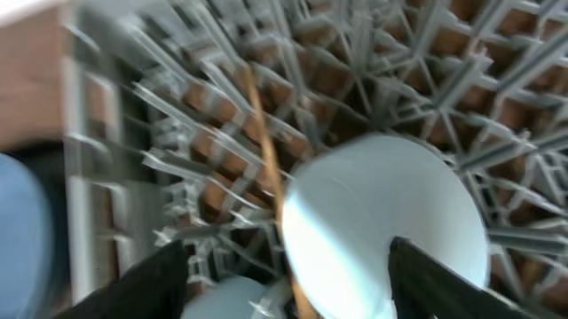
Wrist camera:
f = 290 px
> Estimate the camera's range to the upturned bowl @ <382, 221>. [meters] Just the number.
0.138
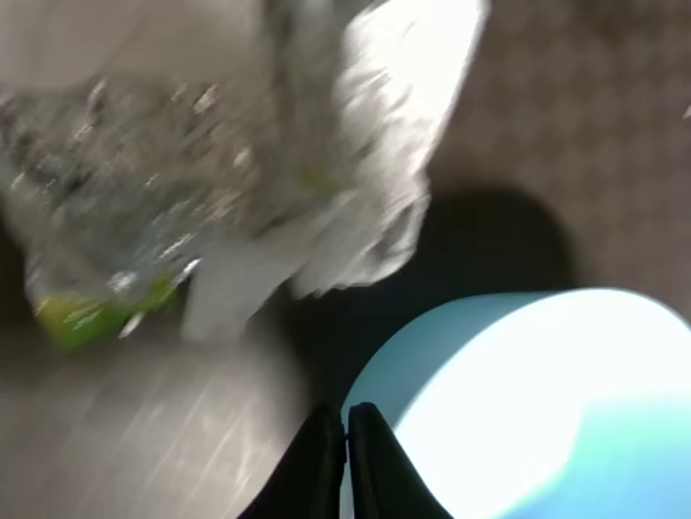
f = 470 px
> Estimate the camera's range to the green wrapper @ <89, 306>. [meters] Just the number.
0.096
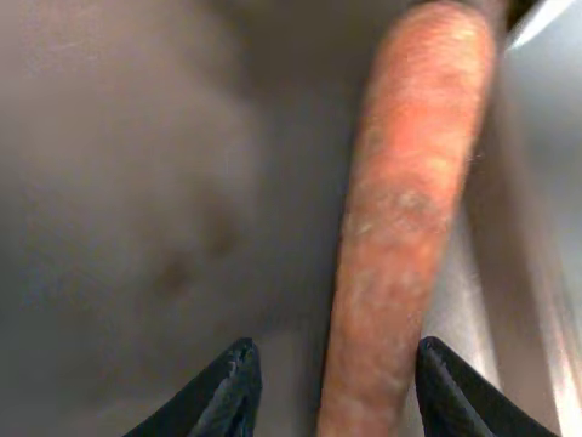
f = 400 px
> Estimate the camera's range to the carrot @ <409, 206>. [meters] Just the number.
0.075
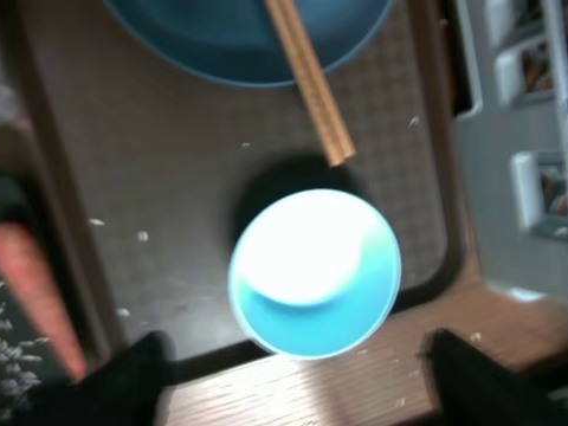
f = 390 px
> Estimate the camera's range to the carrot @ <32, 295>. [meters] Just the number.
0.251
